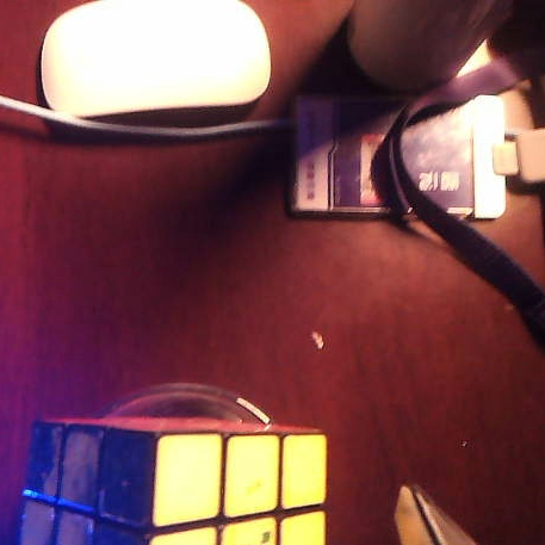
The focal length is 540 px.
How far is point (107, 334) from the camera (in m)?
0.259
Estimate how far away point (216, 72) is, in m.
0.269
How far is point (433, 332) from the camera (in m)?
0.263
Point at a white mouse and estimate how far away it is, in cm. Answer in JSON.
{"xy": [118, 56], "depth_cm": 26.7}
